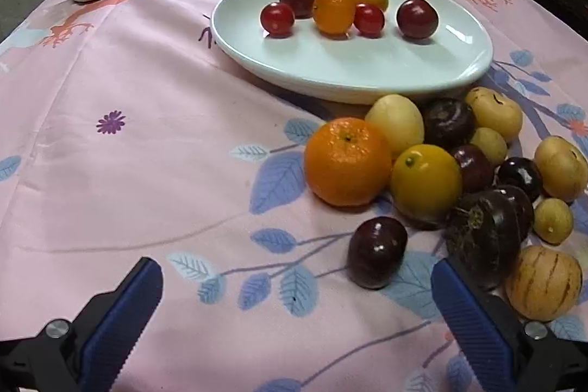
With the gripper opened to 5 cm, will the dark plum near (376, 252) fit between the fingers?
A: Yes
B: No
A
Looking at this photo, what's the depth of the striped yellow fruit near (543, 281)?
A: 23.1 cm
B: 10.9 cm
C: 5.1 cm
B
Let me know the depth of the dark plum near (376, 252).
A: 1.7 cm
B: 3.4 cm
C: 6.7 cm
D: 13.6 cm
D
